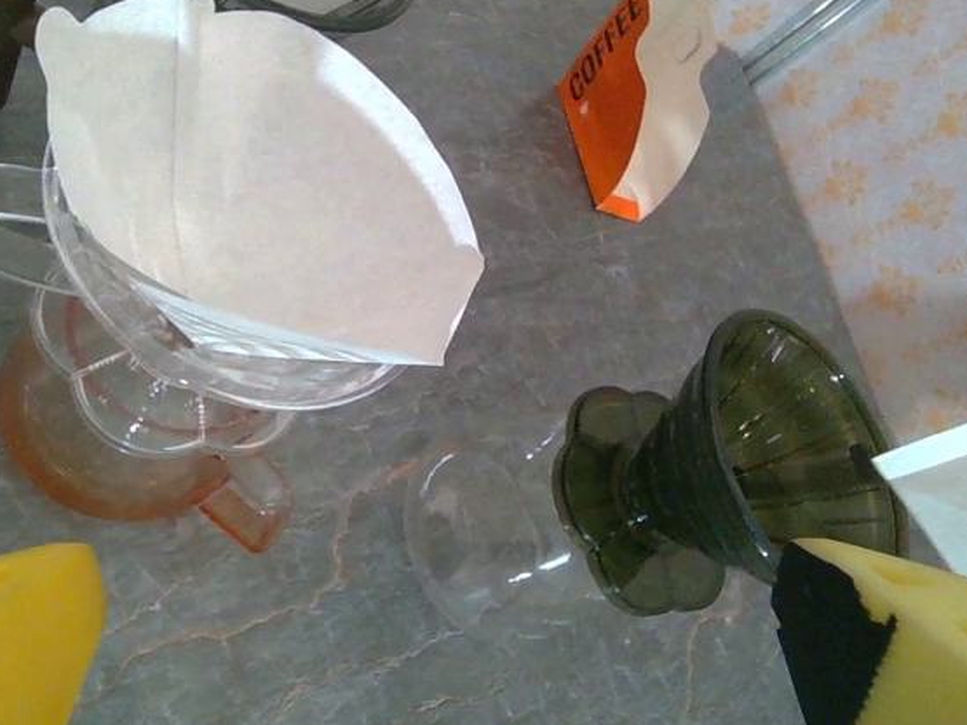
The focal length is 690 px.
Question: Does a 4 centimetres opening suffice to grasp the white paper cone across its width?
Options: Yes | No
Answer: No

